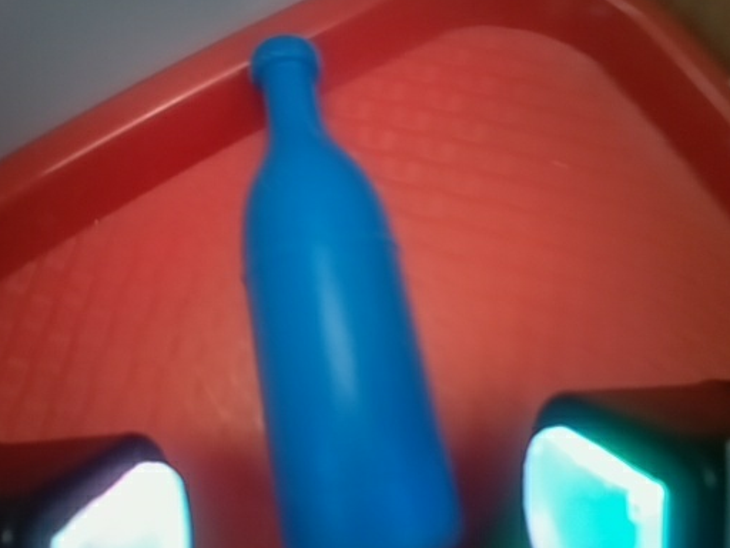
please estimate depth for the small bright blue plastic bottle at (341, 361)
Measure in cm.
8.1

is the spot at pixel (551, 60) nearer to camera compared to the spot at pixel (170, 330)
nope

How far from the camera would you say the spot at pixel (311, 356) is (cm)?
8.2

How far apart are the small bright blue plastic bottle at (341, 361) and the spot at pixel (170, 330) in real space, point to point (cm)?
5.2

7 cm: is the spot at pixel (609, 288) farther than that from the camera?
yep

